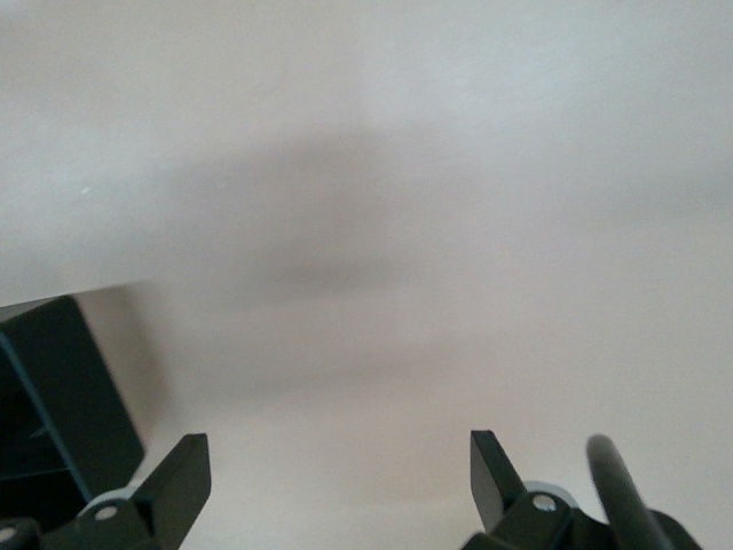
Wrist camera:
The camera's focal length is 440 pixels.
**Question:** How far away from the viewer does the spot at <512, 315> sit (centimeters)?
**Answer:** 45.5 centimeters.

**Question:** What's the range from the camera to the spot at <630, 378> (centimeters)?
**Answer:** Close to 46.8 centimeters.

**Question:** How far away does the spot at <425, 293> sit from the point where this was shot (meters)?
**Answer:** The camera is 0.454 meters from the spot at <425, 293>.

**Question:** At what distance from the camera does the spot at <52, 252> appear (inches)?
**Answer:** Maybe 18.6 inches.

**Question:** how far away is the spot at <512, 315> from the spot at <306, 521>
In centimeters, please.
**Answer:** It comes to 37.7 centimeters.

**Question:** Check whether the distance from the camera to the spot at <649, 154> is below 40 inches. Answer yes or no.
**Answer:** yes

